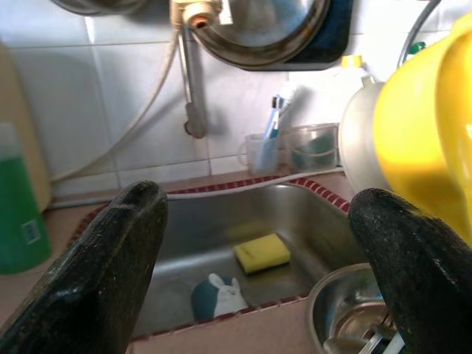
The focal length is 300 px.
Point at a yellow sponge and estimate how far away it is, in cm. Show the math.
Pixel: (264, 252)
Edge pixels: (239, 261), (284, 246)
Apparent size = √((284 − 239)² + (261 − 246)²) = 47 px
Actual size ≈ 9.6 cm
Depth = focal length × actual size ÷ apparent size = 300 × 9.6 ÷ 47 = 61.3 cm
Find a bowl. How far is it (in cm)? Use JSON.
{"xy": [346, 306], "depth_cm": 25.6}
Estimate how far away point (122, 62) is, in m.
0.55
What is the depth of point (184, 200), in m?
0.56
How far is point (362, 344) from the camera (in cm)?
21.4
